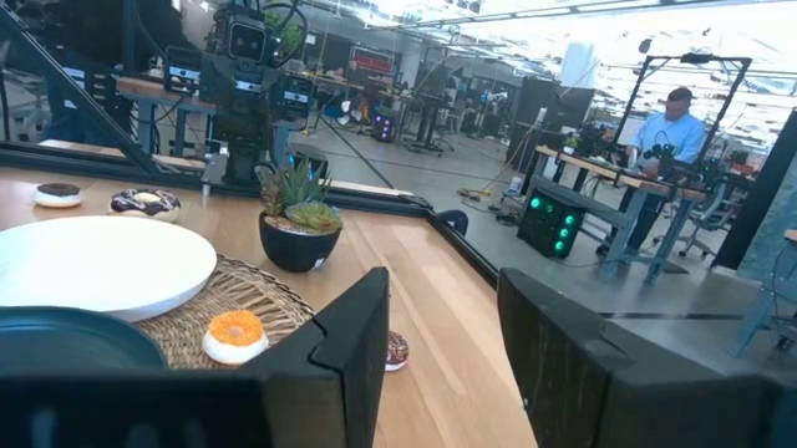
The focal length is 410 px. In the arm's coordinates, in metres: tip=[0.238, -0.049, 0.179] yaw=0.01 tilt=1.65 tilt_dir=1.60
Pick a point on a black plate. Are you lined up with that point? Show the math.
Black plate: pixel (62, 340)
Spot straight below the gripper: below the image
Error right in the image: about -0.209 m
Error up in the image: about 0.138 m
Image right, in the arm's axes = (cos(yaw), sin(yaw)) = (cos(0.01), sin(0.01)) = (1.000, 0.010)
Image up, in the arm's axes = (-sin(yaw), cos(yaw)) = (-0.010, 1.000)
Move = error right * image right + error up * image up = -0.209 * (1.000, 0.010) + 0.138 * (-0.010, 1.000) = (-0.210, 0.136) m
Target = tip + move = (0.238, -0.049) + (-0.210, 0.136) = (0.028, 0.087) m
Distance to move = sqrt((-0.210)^2 + 0.136^2) = 0.250 m
Lined up (within 0.02 m)? 0.250 >= 0.02, so no
